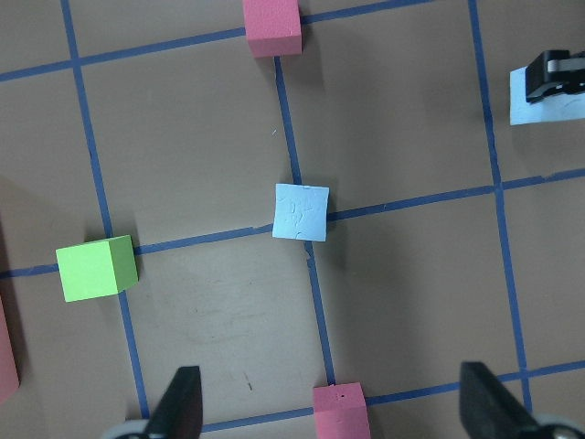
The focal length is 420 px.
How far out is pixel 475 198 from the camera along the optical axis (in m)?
0.520

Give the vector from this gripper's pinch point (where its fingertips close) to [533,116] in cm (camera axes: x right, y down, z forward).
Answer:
(21.9, -15.9, 25.0)

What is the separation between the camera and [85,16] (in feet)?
1.678

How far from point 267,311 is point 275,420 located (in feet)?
0.463

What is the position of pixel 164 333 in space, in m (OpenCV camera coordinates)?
(-0.164, 0.142, 0.535)

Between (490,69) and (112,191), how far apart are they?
1.586 ft

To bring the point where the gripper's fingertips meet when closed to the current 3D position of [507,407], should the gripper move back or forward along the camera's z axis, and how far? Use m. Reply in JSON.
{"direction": "back", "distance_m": 0.046}

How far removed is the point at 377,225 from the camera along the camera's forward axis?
1.718 feet

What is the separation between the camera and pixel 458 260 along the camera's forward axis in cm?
52.5

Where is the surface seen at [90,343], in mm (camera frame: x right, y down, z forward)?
(-259, 155, 537)

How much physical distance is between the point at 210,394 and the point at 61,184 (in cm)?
32.3

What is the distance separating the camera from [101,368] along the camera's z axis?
0.539 metres

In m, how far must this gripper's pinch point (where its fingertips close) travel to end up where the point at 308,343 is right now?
0.386

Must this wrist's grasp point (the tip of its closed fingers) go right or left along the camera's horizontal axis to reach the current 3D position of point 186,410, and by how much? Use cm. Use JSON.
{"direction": "left", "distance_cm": 4.5}

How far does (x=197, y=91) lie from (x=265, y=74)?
0.279ft

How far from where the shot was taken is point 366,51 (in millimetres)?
510

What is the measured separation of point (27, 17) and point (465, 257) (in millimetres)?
611

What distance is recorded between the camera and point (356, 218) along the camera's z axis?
0.524 metres

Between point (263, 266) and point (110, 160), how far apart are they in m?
0.230

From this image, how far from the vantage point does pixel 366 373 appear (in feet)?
1.757

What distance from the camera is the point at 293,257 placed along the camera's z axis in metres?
0.528

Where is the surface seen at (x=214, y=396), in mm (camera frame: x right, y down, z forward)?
(-103, 223, 540)
